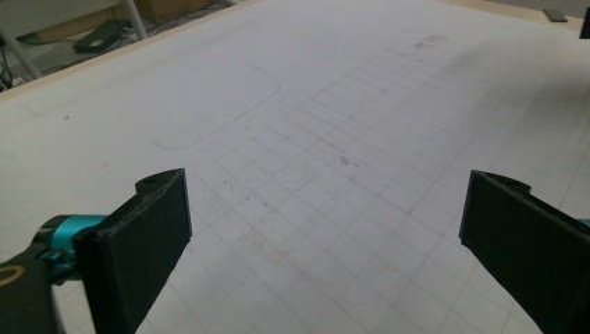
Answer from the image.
Operator: which one is more distant the spot at (242,34) or the spot at (539,102)
Reply in plain English.
Robot: Between the spot at (539,102) and the spot at (242,34), the one that lies farther from the camera is the spot at (242,34).
Operator: which one is more distant the spot at (195,130) or the spot at (42,249)
Reply in plain English.
Robot: Between the spot at (42,249) and the spot at (195,130), the one that lies farther from the camera is the spot at (195,130).
Operator: which one is more distant the spot at (498,45) or the spot at (437,80)
Reply in plain English.
Robot: Between the spot at (437,80) and the spot at (498,45), the one that lies farther from the camera is the spot at (498,45).
Operator: Work out how far the spot at (365,107) is from the camera's viewpoint. Reply in plain English.
Robot: The spot at (365,107) appears at a camera distance of 292 millimeters.
